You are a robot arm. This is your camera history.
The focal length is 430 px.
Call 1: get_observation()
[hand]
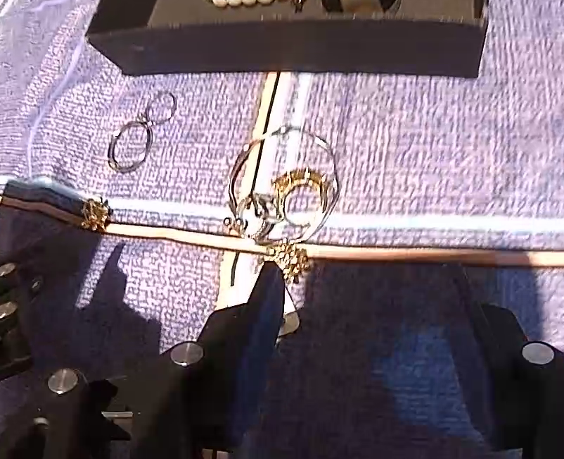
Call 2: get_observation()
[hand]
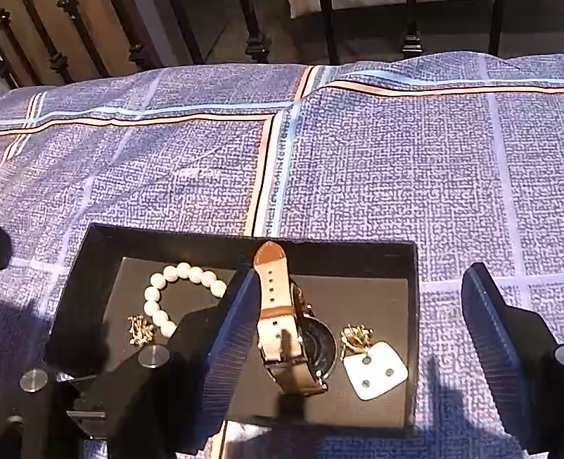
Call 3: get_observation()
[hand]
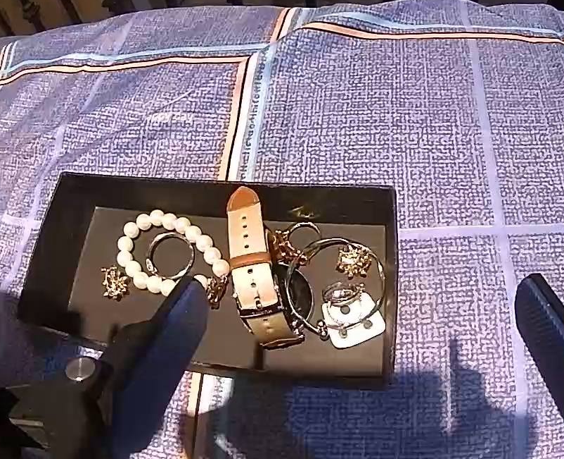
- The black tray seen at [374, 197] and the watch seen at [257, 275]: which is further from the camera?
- Farther: the black tray
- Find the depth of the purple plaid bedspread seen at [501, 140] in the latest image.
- It's 24.0 cm away.
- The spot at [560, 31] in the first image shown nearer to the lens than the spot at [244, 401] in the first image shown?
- no
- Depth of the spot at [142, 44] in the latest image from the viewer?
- Somewhere near 34.5 cm.
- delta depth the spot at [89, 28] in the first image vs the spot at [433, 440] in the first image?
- The spot at [89, 28] in the first image sits 5.9 cm further back.
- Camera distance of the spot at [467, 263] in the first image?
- It's 15.3 cm away.
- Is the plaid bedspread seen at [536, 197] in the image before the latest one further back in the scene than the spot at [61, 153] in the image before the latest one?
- no
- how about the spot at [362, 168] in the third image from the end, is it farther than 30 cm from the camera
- no
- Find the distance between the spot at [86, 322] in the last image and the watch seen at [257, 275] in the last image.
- About 13.6 cm.
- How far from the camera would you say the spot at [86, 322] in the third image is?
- I'd say 24.4 cm.
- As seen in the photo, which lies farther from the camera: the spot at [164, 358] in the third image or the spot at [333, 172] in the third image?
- I think the spot at [333, 172] in the third image.
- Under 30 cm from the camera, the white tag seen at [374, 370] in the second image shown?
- yes
